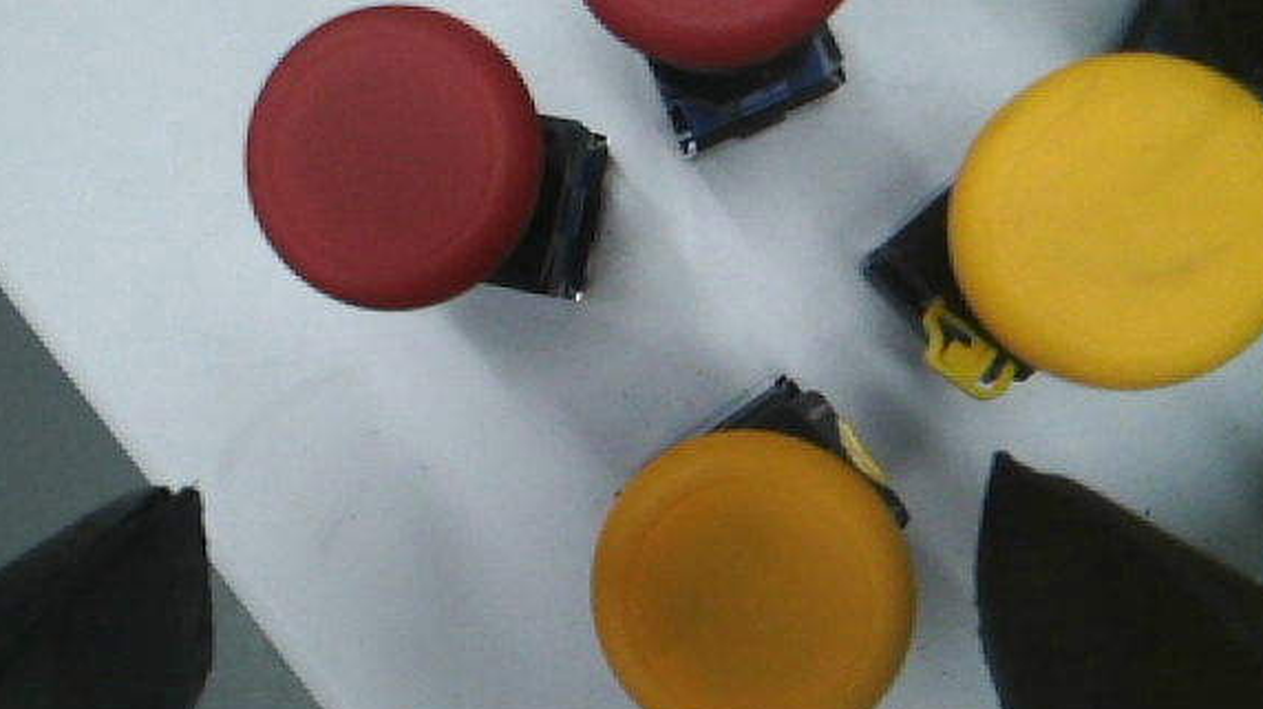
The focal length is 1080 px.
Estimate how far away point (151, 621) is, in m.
0.09
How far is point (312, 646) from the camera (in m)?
0.21
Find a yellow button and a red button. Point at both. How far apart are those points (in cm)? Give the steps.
Yellow button: pixel (754, 573), depth: about 12.6 cm
Red button: pixel (396, 146), depth: about 13.3 cm
Gap across the image: about 6.6 cm
Depth gap = 13.3 - 12.6 = 0.7 cm
Distance = sqrt(gap across the image^2 + depth gap^2) = sqrt(6.6^2 + 0.7^2) = 6.6 cm
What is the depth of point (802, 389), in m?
0.20
